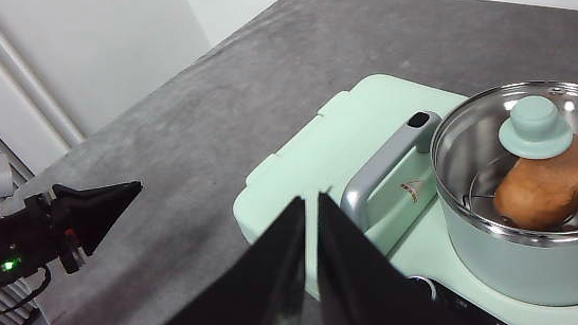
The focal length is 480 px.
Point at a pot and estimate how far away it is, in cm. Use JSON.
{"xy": [572, 265], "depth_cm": 32.3}
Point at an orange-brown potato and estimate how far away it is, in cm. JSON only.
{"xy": [544, 191], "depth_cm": 34.9}
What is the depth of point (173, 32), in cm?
168.7
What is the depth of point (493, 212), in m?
0.388
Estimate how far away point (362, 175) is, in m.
0.425
